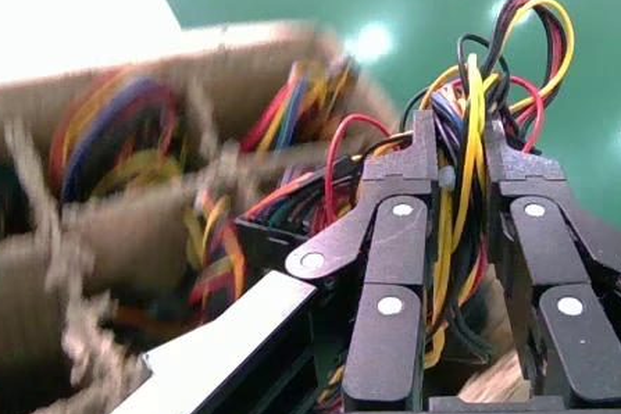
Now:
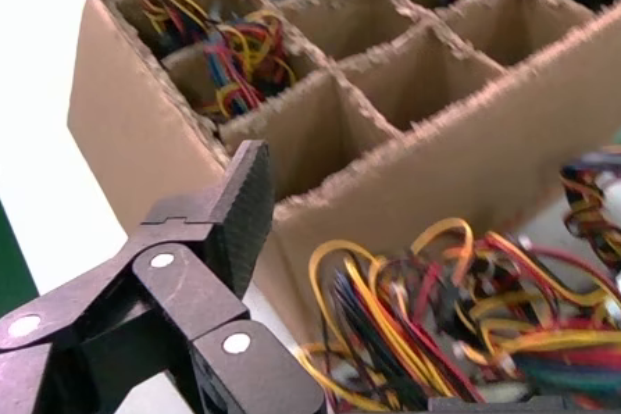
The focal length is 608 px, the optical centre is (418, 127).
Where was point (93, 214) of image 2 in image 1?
out of view
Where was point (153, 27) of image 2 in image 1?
out of view
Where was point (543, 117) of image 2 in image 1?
out of view
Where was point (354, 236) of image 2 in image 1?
out of view
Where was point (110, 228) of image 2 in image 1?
out of view
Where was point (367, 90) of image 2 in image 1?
out of view
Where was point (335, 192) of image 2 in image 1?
out of view
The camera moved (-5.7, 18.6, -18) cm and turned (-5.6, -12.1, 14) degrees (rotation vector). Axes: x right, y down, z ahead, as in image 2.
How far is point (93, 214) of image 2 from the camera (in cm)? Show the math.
Same point in image 1: out of view, so can't triangulate
Depth by eye ~ 59.5 cm
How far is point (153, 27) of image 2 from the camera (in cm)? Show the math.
Same point in image 1: out of view, so can't triangulate
Depth by eye ~ 46.9 cm
